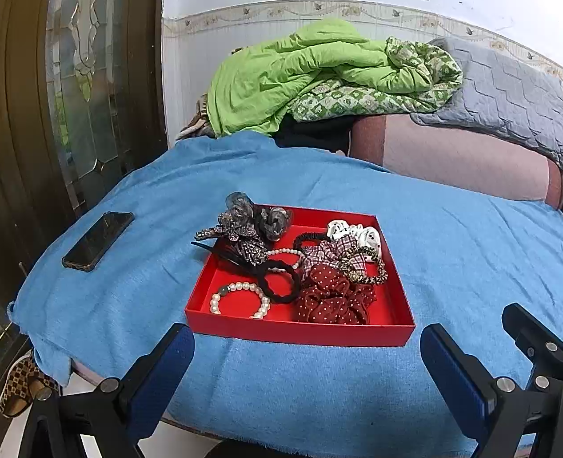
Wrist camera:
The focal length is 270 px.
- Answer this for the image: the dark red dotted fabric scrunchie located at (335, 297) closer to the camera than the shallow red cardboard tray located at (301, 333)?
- No
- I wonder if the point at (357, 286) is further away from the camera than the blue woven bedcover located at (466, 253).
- No
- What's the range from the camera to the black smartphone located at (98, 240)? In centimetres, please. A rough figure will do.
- Approx. 40 centimetres
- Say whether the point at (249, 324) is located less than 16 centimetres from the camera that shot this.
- No
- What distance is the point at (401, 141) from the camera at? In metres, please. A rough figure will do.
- Approx. 0.72 metres
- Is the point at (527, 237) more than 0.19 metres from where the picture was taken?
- Yes
